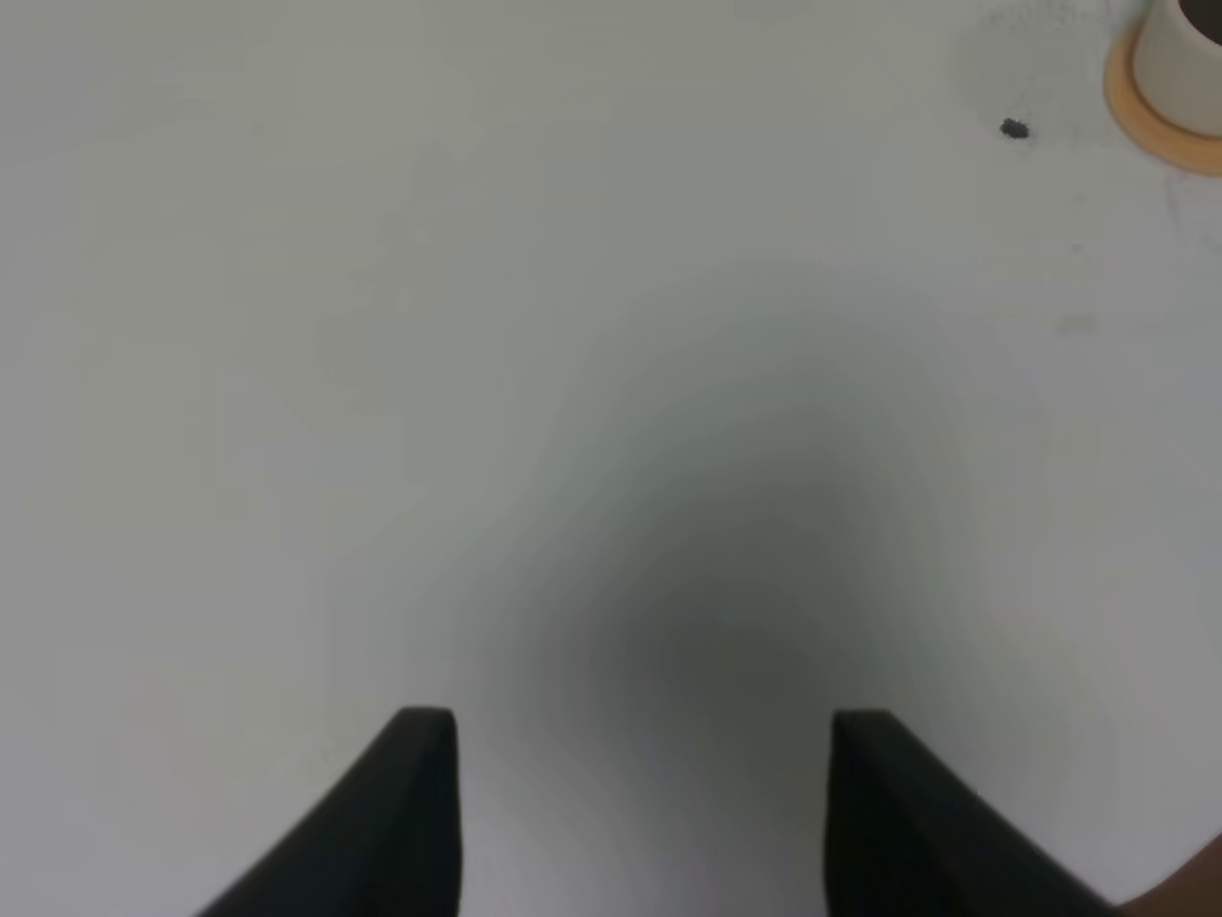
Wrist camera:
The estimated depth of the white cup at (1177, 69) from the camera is 33.4 cm.
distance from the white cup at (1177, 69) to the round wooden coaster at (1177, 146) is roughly 2.4 cm
